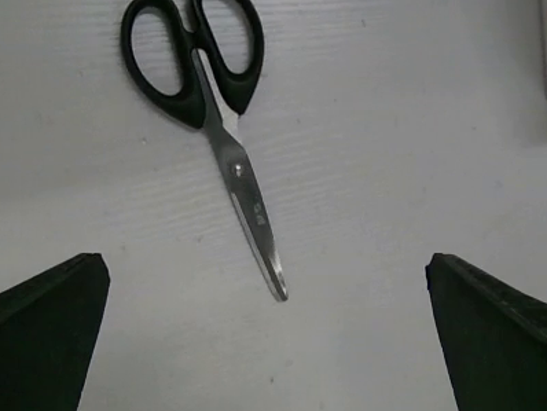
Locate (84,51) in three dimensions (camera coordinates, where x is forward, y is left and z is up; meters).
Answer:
(0.235, 0.082, 0.067)

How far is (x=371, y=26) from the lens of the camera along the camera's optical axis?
0.273 m

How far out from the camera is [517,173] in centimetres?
30.8

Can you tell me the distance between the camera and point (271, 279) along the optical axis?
271 mm

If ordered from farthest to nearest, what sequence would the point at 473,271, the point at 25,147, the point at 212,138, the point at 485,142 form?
the point at 485,142 → the point at 212,138 → the point at 25,147 → the point at 473,271

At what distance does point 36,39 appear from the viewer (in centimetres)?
22.9

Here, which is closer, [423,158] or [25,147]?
[25,147]

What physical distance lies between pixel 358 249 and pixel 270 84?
0.097 metres

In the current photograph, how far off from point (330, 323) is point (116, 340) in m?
0.108

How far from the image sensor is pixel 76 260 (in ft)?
0.446

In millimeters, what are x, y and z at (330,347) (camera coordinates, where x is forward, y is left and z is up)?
(286, -31, -75)

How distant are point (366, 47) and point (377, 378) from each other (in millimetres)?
178

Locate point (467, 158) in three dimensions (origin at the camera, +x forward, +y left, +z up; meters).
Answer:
(0.298, -0.109, 0.026)

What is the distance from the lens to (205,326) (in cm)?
26.5

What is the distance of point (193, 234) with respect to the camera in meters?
0.258

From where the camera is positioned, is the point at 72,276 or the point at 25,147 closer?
the point at 72,276

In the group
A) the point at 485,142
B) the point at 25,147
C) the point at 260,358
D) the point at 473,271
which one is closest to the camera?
the point at 473,271

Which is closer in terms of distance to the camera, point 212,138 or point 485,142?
point 212,138

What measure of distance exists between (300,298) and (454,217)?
0.099 meters

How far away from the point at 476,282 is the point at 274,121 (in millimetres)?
164

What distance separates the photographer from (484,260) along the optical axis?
308 millimetres

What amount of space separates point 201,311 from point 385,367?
11.0cm

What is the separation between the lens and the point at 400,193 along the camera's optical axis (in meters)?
0.288
